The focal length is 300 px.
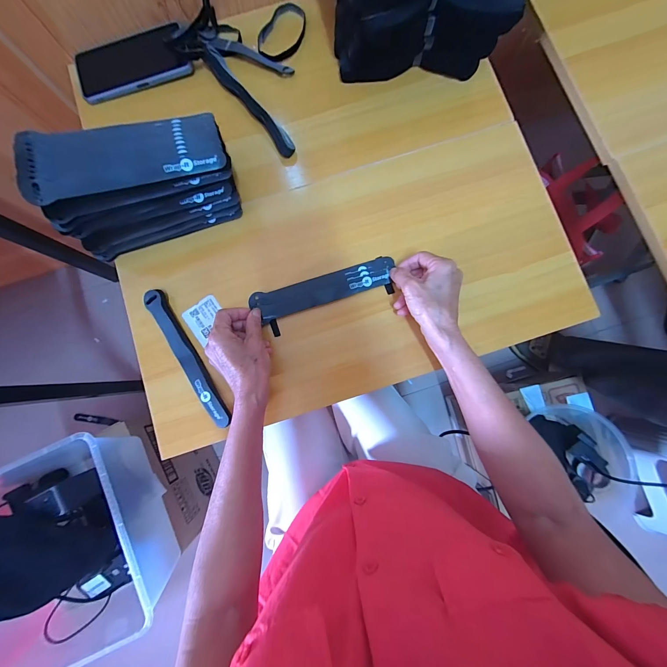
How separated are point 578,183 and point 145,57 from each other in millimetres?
833

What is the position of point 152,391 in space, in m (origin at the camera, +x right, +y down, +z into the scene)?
(-0.238, 0.077, 0.401)

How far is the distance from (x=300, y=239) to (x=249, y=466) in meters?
0.29

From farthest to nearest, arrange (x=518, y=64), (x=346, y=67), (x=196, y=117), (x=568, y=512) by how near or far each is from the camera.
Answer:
1. (x=518, y=64)
2. (x=346, y=67)
3. (x=196, y=117)
4. (x=568, y=512)

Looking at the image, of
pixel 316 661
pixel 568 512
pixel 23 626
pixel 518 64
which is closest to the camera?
pixel 316 661

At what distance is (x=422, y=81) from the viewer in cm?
45.6

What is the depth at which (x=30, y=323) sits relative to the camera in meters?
0.97

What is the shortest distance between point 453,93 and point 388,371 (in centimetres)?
43.1

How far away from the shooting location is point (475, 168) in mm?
415

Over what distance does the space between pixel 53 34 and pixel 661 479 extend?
1.44m

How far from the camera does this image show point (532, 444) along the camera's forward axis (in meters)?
0.30

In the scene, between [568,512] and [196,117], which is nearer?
[568,512]

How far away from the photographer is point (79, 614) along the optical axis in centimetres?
56.5

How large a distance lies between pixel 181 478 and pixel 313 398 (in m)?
0.48

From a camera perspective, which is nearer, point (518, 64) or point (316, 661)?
point (316, 661)

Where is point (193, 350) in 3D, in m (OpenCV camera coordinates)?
(-0.181, 0.022, 0.395)

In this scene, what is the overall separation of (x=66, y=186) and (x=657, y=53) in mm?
842

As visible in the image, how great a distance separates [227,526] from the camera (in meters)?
0.29

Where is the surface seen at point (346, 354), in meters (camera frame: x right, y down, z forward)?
(0.017, 0.027, 0.396)

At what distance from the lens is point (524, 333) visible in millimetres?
396

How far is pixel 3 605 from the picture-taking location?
0.41 meters

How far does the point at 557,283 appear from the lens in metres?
0.40
